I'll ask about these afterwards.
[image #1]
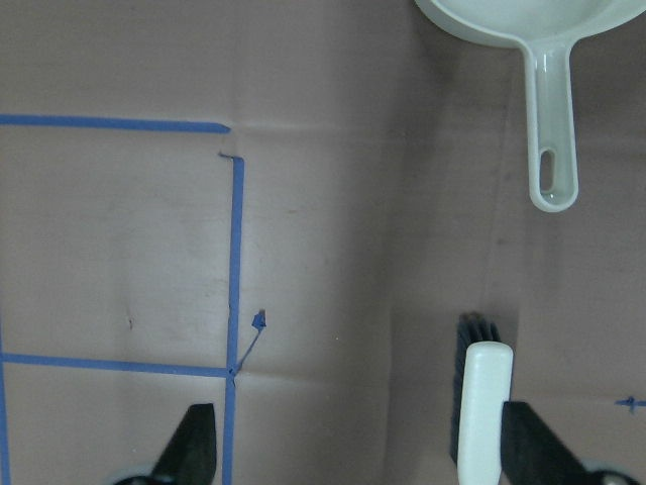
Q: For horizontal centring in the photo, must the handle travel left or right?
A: left
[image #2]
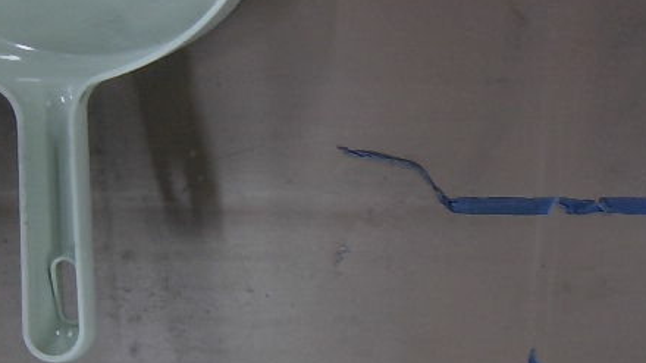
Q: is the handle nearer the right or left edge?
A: left
